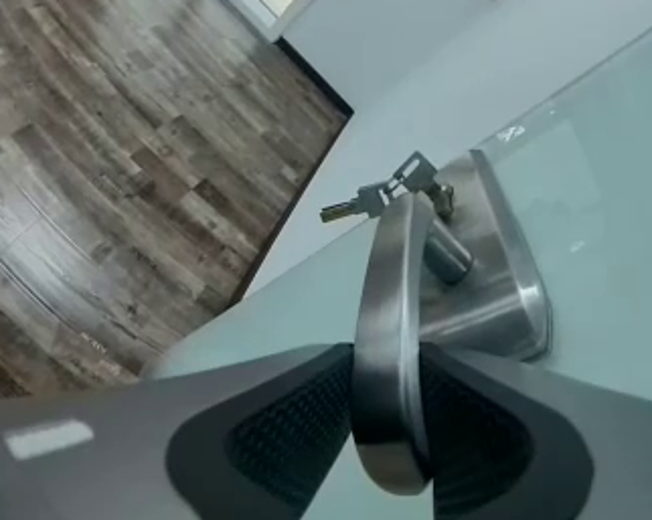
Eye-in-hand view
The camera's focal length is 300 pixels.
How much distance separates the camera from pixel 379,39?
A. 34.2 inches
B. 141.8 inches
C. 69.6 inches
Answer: C. 69.6 inches
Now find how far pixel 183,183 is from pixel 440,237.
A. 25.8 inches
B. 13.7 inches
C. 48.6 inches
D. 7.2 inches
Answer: C. 48.6 inches
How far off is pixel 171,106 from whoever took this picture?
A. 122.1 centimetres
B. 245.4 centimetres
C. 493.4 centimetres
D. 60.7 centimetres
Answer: A. 122.1 centimetres
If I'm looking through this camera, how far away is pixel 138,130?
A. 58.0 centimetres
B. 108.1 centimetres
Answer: B. 108.1 centimetres
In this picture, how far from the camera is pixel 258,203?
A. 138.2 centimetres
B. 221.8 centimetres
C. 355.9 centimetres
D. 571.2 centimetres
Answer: A. 138.2 centimetres
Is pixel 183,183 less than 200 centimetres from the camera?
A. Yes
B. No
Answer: A. Yes
